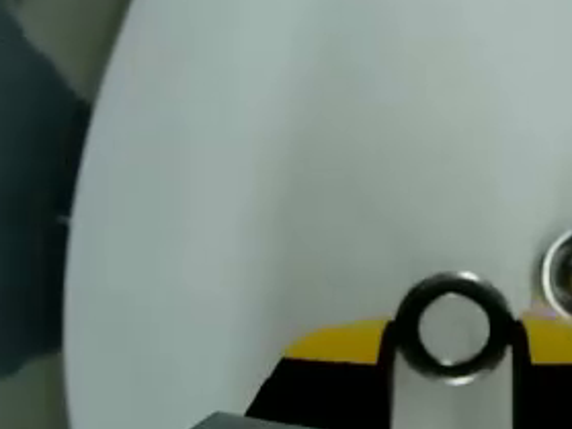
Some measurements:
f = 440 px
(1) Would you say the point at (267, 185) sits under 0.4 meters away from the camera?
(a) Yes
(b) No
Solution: a
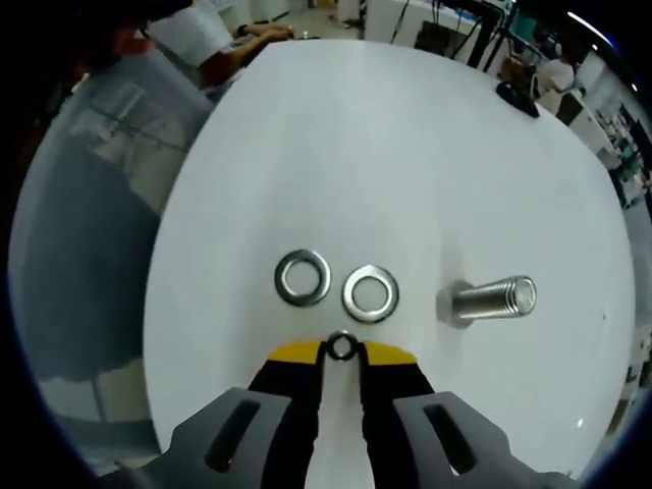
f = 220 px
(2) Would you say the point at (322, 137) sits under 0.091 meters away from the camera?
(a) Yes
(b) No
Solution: b
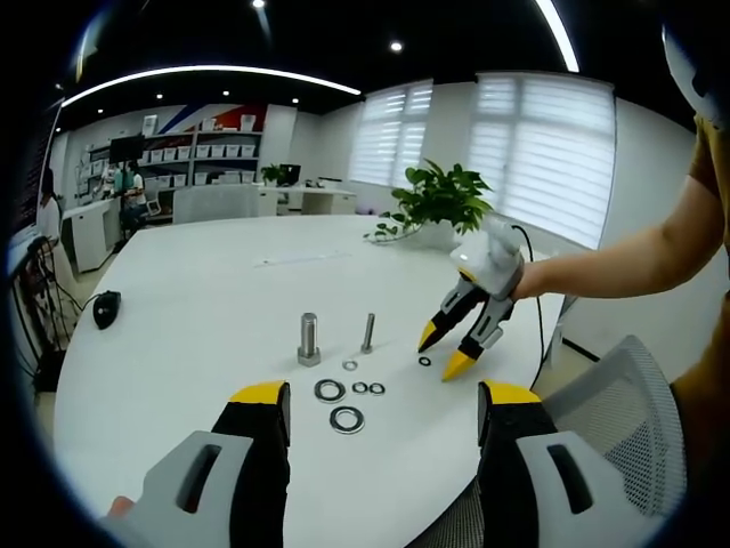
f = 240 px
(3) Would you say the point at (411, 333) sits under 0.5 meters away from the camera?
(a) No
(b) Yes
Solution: b
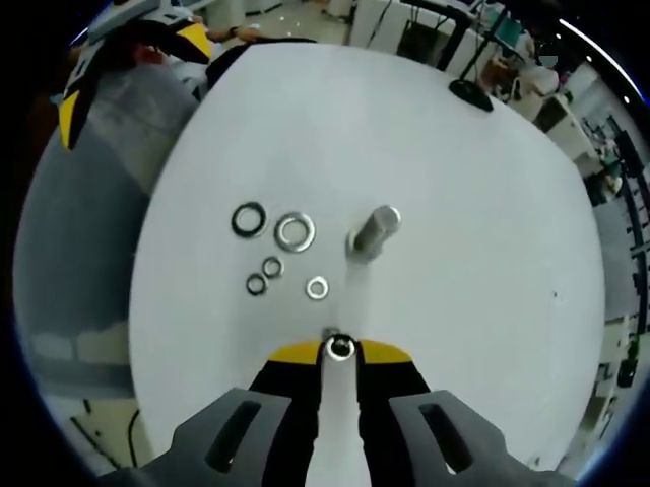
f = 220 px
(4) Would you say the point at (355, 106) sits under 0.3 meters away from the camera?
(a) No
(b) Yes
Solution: b
